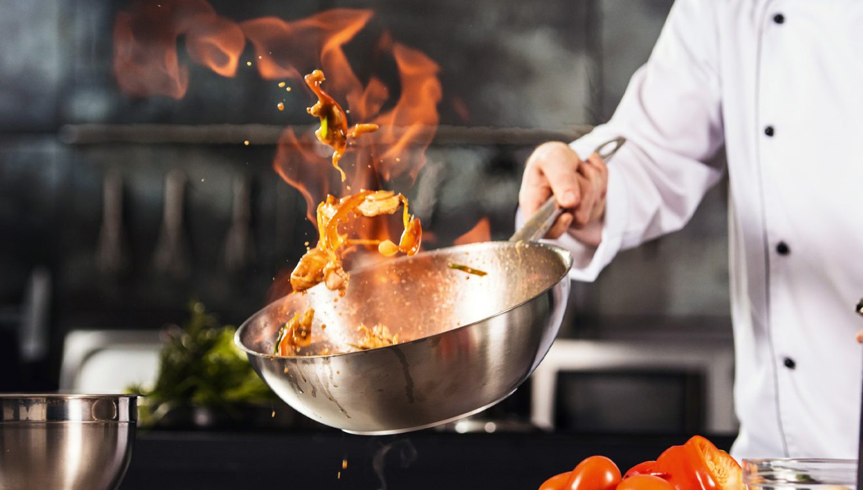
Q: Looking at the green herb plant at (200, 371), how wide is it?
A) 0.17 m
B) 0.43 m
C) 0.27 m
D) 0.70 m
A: A
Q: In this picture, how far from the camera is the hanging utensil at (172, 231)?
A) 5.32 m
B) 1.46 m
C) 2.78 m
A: C
